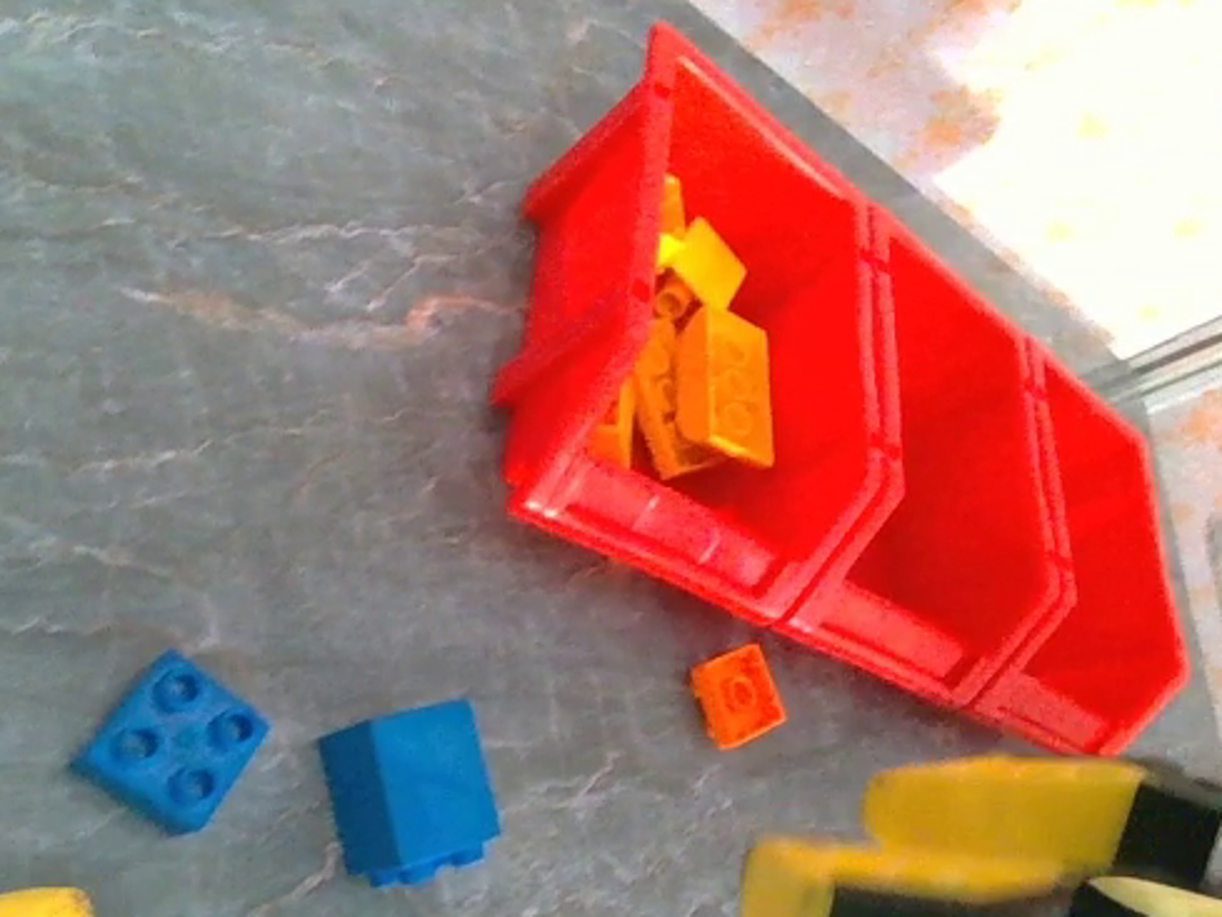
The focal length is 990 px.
Sweeping a sheet leftward across the whole view, which ends up covered last: the cube near (406, 773) or the yellow brick near (720, 356)? the cube
First claim: the yellow brick near (720, 356) is closer to the camera than the cube near (406, 773). Second claim: the cube near (406, 773) is closer to the camera than the yellow brick near (720, 356). Which should be rejected, the second claim or the first claim? the first claim
Which one, the cube near (406, 773) or the yellow brick near (720, 356), is not the leftmost of the two? the yellow brick
With y pointing up, when moving the mouse from the yellow brick near (720, 356) to the cube near (406, 773), is the vertical offset negative or positive? negative
A rangefinder aimed at the cube near (406, 773) accidentally measured the yellow brick near (720, 356) instead. Is the resulting reading for the cube near (406, 773) too low or too high? too high
Trimming the image upward from its lower edge, which of the cube near (406, 773) or the yellow brick near (720, 356) is the last to be trimmed off? the yellow brick
